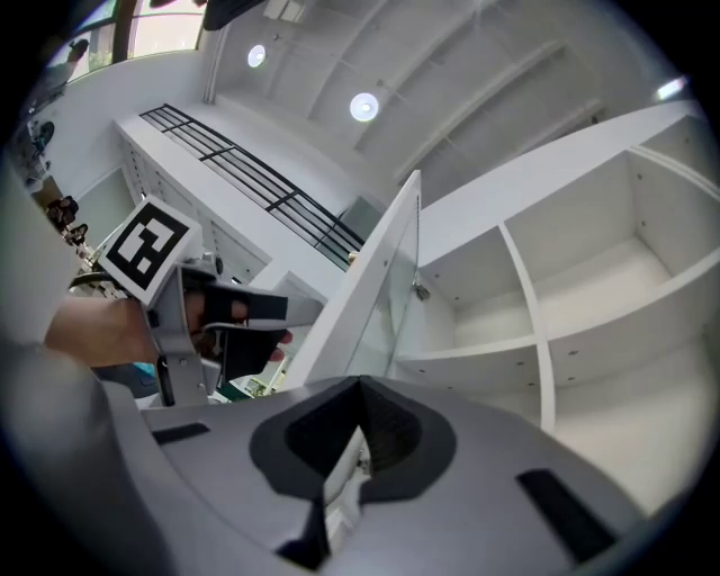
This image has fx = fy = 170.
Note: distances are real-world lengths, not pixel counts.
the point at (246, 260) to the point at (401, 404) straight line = 279.3cm
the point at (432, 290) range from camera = 53.9cm
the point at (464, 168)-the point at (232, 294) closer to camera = the point at (232, 294)
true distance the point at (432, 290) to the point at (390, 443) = 52.4cm
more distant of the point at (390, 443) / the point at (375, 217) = the point at (375, 217)
